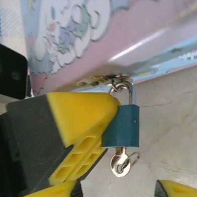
TCP delta to the padlock at [124, 126] - 0.004m right, 0.017m up, 0.031m forward
the pastel box at [172, 24] in-plane gripper correction - 0.017m right, 0.071m up
distance from fingertips to the key at [120, 165] - 0.026m
